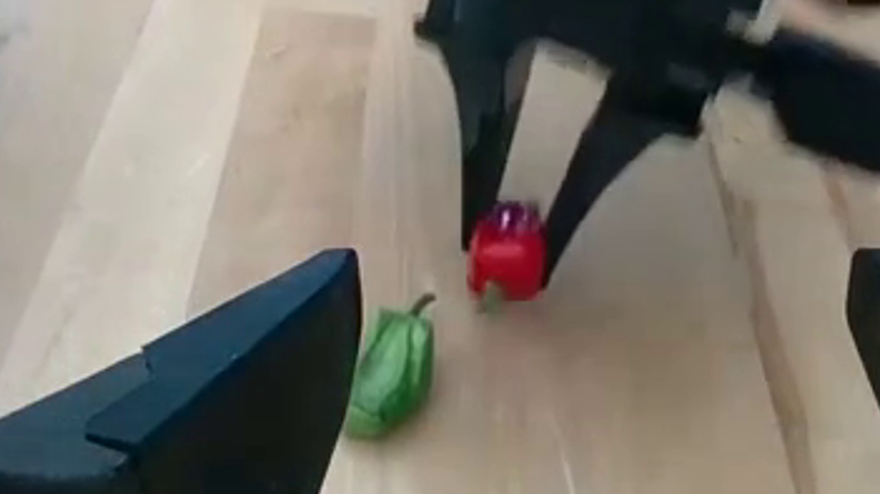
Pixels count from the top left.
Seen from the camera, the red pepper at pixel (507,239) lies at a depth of 24.4 cm.
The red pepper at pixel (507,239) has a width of 2.3 cm.
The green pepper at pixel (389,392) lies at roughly 22.6 cm from the camera.
